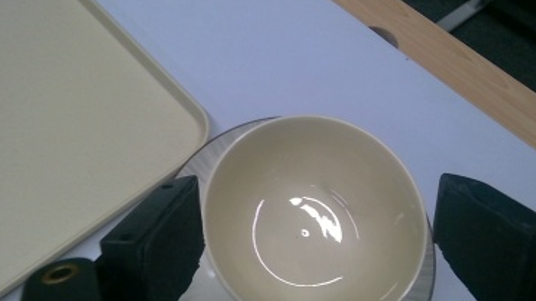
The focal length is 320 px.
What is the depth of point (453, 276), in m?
0.23
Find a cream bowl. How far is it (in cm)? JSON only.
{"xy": [316, 228], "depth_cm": 22.3}
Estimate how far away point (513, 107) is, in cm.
33.9
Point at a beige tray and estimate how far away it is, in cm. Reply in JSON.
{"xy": [93, 129], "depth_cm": 25.4}
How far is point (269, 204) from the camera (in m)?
0.22
